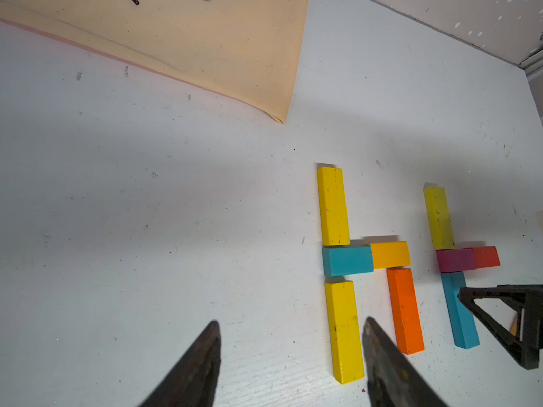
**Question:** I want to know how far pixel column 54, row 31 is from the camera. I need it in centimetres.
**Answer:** 23.1 cm

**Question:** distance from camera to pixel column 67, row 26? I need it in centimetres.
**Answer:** 23.8 cm

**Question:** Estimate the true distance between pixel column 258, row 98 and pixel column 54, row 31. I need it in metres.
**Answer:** 0.198 m

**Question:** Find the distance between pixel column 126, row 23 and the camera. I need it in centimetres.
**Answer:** 25.9 cm

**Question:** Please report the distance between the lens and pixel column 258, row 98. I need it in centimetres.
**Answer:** 27.2 cm

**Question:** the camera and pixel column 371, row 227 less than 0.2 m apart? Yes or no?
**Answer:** No

